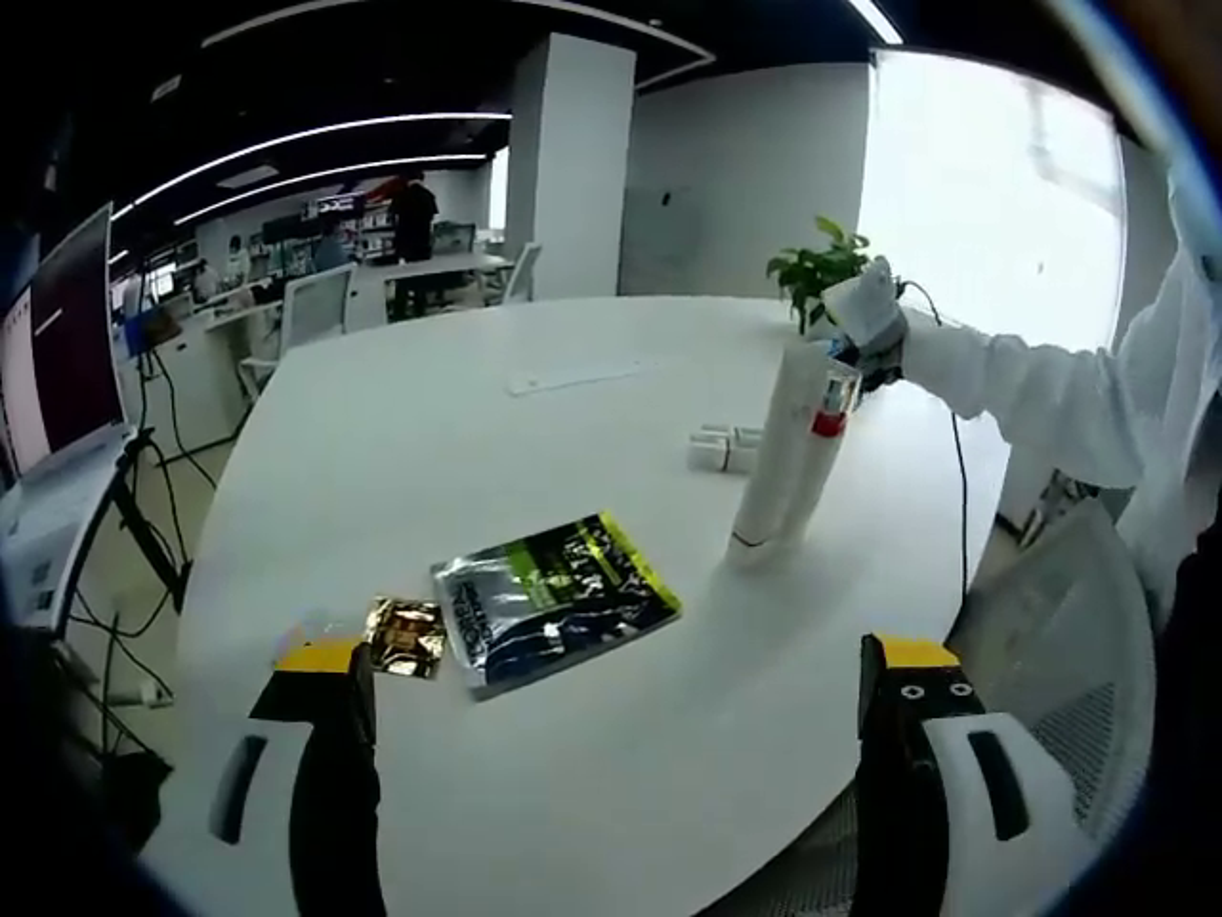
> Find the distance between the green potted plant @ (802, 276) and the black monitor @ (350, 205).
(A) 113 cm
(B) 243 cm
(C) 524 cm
(C)
